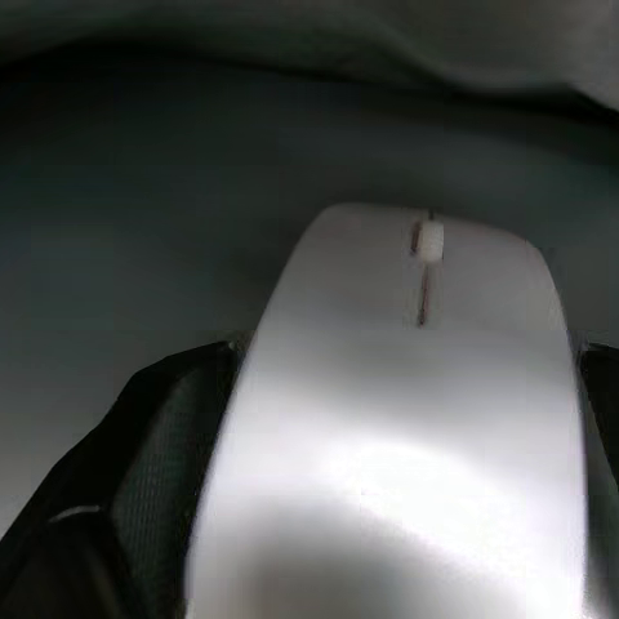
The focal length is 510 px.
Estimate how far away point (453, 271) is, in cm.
9.6
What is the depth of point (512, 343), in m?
0.09
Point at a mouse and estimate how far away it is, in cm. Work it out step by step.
Position in the image: (396, 471)
Edge pixels: (227, 411), (579, 411)
Size in the image = 579 - 227 = 352 px
True size ~ 5.3 cm
Depth = focal length * true size / size in the image = 510 * 5.3 / 352 = 7.7 cm
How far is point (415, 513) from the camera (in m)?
0.07
